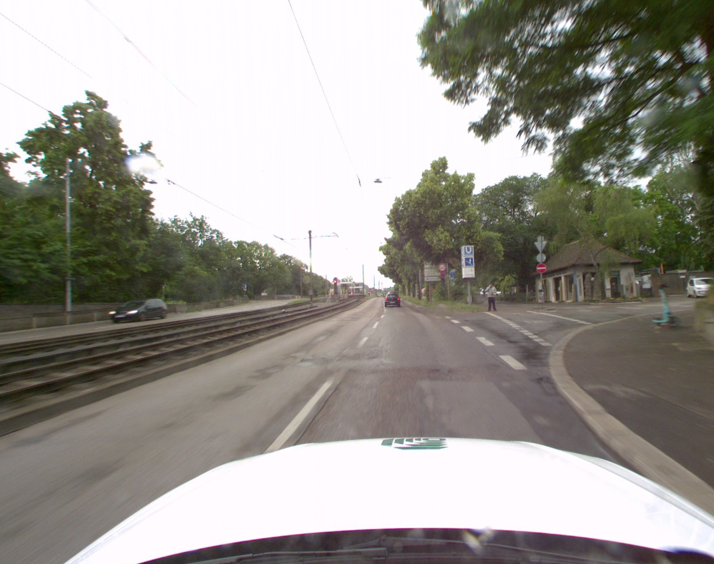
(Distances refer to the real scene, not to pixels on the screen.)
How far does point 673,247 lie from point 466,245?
1958 inches

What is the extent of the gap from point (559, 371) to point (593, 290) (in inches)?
1099

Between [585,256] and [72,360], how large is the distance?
34.9m

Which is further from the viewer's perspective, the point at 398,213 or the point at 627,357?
the point at 398,213

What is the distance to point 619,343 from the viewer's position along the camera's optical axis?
27.6ft

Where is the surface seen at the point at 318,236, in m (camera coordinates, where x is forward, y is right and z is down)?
(41.75, -3.58, -4.61)

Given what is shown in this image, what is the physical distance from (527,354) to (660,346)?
2.75 metres

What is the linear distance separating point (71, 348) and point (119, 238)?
30037mm

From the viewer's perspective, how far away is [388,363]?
806cm

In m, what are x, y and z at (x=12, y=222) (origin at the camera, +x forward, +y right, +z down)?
(25.31, -19.18, -3.32)

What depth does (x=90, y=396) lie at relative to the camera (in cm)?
599

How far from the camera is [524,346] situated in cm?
937

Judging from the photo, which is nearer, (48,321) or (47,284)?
(48,321)

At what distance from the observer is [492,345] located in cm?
973

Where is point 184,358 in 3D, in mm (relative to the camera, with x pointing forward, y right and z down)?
(8803, -3510, 1590)

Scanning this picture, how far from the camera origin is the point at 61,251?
27.3 metres

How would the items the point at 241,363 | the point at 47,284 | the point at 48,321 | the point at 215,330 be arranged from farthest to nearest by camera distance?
1. the point at 47,284
2. the point at 48,321
3. the point at 215,330
4. the point at 241,363

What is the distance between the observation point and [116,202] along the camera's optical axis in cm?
3103

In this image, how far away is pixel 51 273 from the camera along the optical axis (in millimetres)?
26873

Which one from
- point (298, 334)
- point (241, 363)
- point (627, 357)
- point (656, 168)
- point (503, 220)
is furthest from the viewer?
point (503, 220)

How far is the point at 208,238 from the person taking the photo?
7832 centimetres

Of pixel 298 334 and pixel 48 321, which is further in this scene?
pixel 48 321

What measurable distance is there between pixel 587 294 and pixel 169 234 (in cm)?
3593
